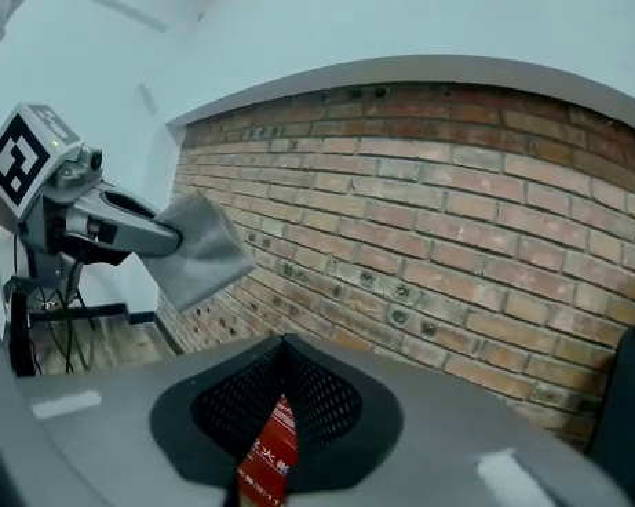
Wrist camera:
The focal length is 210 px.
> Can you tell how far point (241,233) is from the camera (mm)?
Maybe 777 mm.
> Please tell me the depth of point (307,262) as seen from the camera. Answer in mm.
Roughly 630 mm from the viewpoint.
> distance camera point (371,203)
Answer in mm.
Somewhere near 535 mm.
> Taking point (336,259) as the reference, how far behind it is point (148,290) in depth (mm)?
About 630 mm.
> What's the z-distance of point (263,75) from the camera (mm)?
The camera is 516 mm from point (263,75).
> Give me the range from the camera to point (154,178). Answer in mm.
I'd estimate 1030 mm.
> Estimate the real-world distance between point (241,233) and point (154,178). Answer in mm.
About 868 mm, straight-line.
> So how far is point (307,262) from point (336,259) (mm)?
Close to 95 mm.
